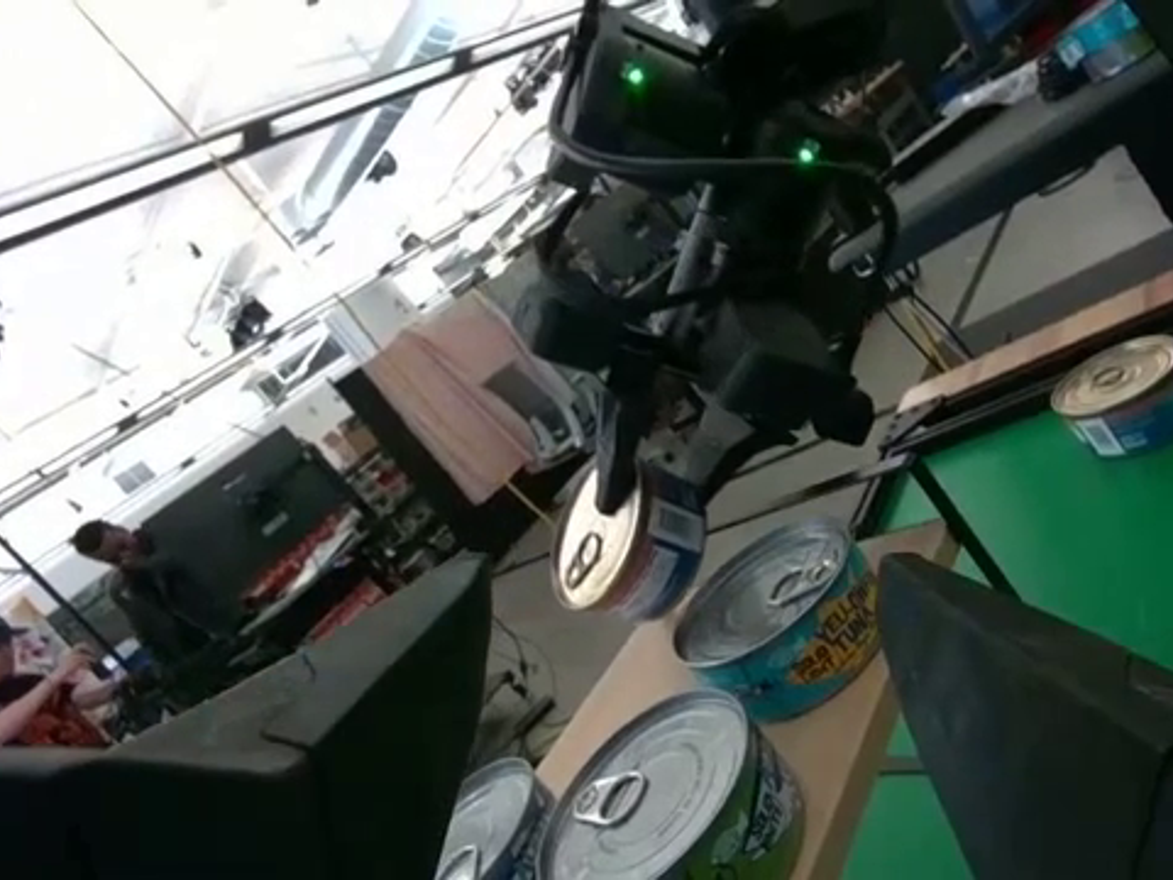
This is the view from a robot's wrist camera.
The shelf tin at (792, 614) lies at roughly 0.283 m from the camera.
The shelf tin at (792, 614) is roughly 0.075 m across.
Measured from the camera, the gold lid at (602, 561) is 0.382 m away.
